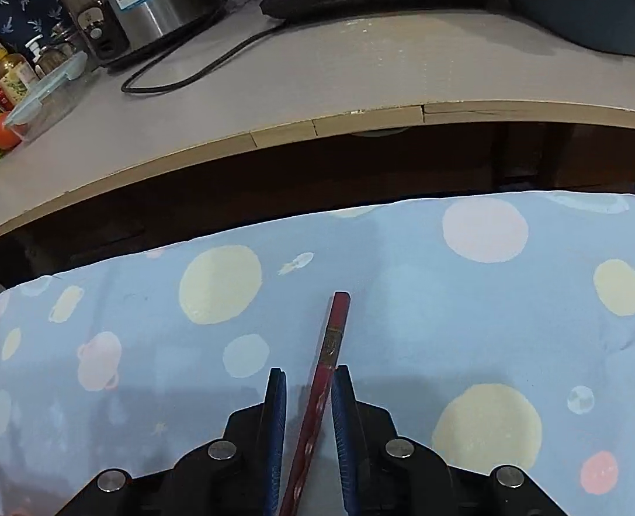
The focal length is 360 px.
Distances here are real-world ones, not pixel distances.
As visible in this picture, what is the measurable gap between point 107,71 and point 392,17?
0.51 metres

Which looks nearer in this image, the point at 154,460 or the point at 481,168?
the point at 154,460

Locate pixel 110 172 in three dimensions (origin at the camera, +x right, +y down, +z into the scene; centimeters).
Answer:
(-17.2, -7.5, 26.4)

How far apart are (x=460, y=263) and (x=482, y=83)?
14.5 centimetres

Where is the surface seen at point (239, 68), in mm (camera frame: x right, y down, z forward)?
(-74, -188, 317)

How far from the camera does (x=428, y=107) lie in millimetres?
215

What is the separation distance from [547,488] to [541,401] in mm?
38

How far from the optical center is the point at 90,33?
39.2cm

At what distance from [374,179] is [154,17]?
0.41 metres

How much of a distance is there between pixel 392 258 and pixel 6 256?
0.62 m

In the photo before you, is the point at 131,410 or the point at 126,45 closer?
the point at 131,410

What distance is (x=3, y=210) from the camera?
32.3cm

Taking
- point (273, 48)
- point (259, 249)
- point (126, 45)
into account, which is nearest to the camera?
point (259, 249)

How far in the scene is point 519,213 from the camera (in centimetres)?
18.3

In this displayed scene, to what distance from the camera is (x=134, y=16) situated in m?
0.39

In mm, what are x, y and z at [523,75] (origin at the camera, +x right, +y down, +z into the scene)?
(157, -144, 220)

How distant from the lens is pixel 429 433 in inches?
5.12

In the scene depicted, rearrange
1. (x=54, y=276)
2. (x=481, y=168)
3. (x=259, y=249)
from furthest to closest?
1. (x=481, y=168)
2. (x=54, y=276)
3. (x=259, y=249)

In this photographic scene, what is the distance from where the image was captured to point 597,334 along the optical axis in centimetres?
13.2

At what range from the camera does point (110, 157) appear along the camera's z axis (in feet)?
0.92

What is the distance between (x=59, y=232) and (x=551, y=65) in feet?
2.22

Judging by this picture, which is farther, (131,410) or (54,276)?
(54,276)

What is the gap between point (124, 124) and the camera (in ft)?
1.04
